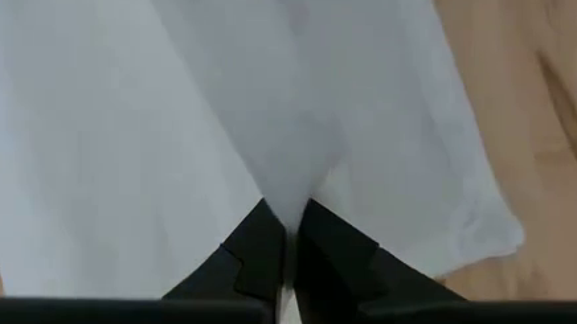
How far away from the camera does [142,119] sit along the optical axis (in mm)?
190

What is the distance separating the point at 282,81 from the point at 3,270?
0.151 meters

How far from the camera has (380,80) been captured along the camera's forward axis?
19.1cm

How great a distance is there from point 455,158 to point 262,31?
10.1 centimetres

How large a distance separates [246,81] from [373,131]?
0.060m

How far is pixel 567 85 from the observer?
0.623 ft

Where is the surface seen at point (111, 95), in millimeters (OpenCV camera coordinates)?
(-82, -31, 192)

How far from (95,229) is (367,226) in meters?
0.117

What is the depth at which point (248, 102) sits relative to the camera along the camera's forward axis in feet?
0.627

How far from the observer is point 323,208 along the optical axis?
0.319ft

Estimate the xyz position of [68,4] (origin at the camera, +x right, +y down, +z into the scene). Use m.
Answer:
(-0.109, -0.078, 0.198)

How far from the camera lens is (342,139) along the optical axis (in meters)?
0.188

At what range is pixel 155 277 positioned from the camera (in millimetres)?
178

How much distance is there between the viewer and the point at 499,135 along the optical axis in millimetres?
186
